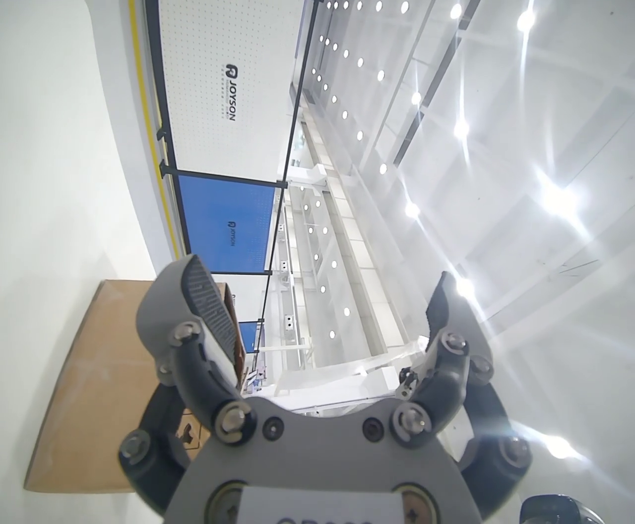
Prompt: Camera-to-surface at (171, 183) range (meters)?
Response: 2.3 m or so.

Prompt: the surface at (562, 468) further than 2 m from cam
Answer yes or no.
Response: Yes.

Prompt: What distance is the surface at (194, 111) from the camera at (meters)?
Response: Around 1.9 m.

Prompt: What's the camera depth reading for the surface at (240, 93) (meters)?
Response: 1.8 m from the camera.

